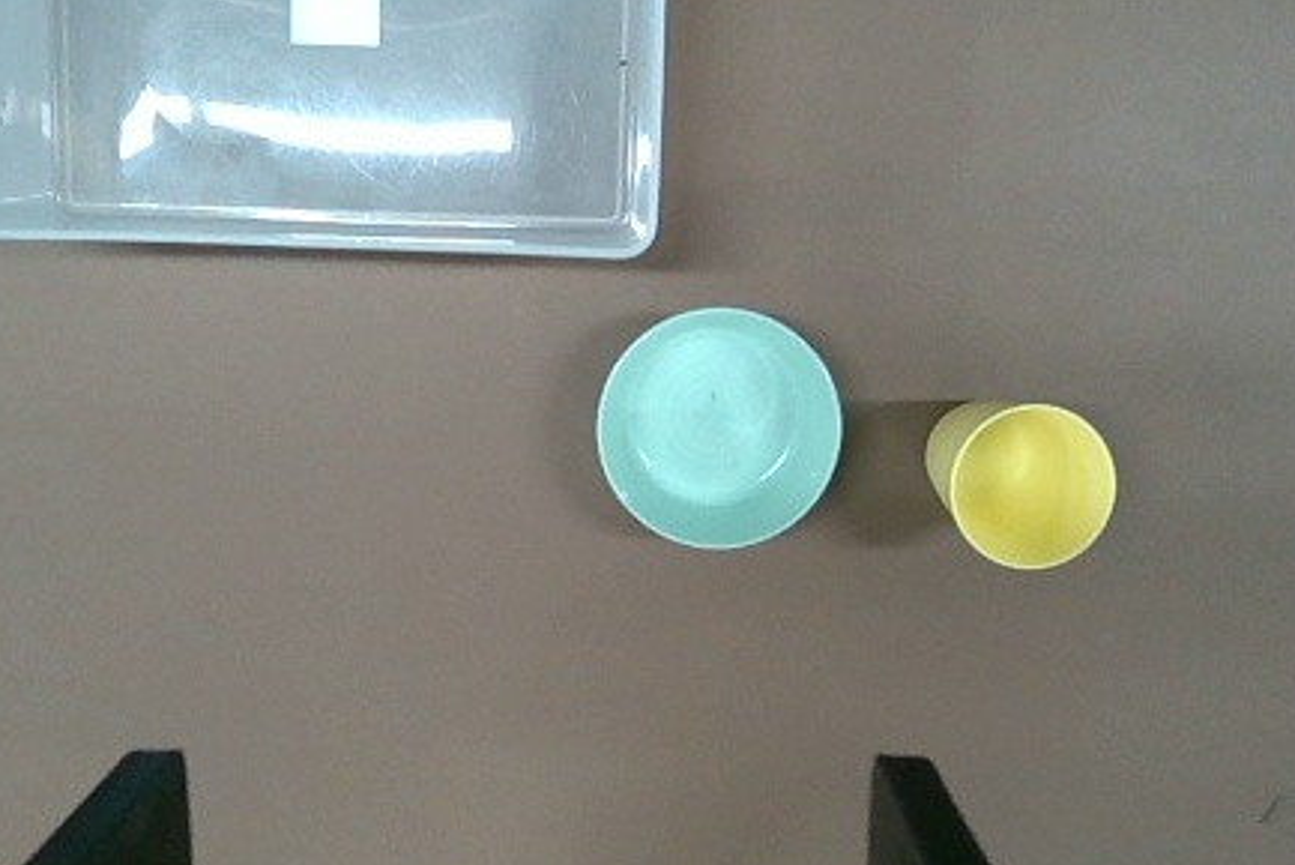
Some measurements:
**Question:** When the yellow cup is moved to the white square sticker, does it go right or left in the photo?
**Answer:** left

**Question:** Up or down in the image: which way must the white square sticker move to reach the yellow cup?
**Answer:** down

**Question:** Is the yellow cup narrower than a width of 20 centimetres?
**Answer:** Yes.

